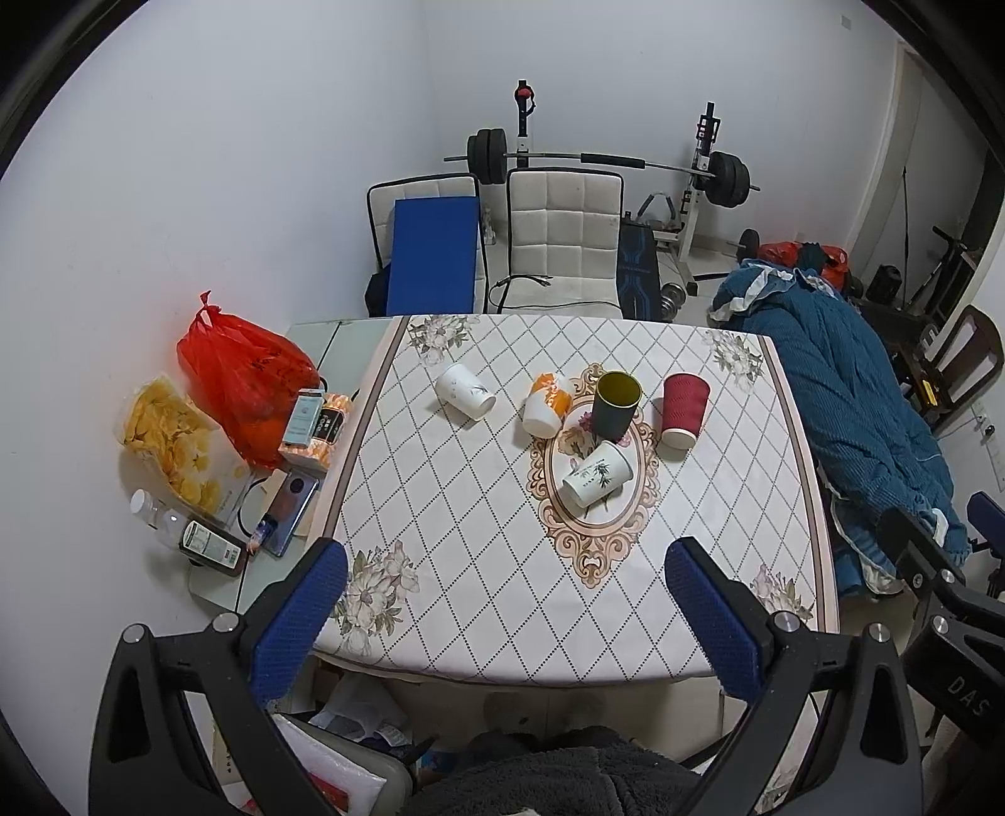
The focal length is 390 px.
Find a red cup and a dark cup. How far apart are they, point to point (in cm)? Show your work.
Red cup: pixel (683, 418), depth ≈ 58.0 cm
Dark cup: pixel (616, 407), depth ≈ 55.3 cm
Gap in the image plane ≈ 12.7 cm
Depth gap = 58.0 - 55.3 = 2.7 cm
Total distance = sqrt(gap in the image plane^2 + depth gap^2) = sqrt(12.7^2 + 2.7^2) = 13.0 cm
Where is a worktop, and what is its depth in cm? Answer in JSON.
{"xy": [478, 565], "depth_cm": 53.6}
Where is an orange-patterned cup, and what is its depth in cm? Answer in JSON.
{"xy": [547, 405], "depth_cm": 60.3}
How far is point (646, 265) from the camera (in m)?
1.816
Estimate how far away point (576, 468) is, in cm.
56.2
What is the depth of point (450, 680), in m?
0.469
